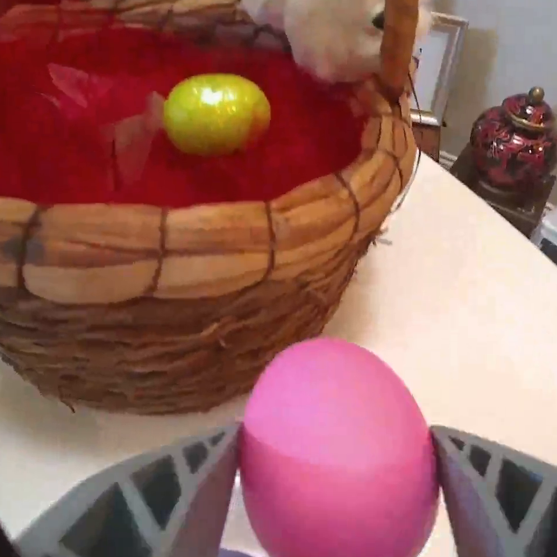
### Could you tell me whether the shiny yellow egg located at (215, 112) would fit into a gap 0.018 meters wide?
no

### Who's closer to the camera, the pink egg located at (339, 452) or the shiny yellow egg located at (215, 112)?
The pink egg is nearer.

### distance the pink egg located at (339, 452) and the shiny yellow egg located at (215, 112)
Best guess: 0.166 meters.

